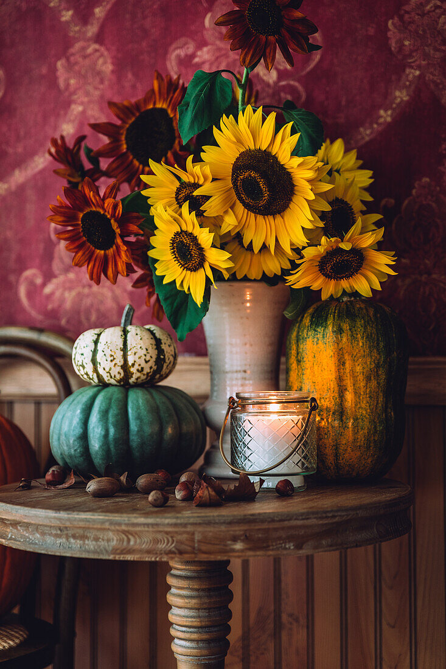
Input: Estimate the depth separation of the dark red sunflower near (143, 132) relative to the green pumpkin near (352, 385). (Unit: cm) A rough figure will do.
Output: 17
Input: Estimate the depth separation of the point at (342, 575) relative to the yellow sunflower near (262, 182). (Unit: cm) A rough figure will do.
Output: 26
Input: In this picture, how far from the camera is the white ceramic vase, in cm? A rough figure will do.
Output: 112
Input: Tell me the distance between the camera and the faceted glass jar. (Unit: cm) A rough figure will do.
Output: 99
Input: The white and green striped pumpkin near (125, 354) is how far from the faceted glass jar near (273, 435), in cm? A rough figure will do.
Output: 21
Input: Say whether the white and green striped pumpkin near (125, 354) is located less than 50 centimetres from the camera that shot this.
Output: no
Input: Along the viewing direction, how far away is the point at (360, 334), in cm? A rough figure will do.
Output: 104
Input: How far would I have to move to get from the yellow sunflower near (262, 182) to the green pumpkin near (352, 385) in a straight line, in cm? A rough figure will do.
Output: 25
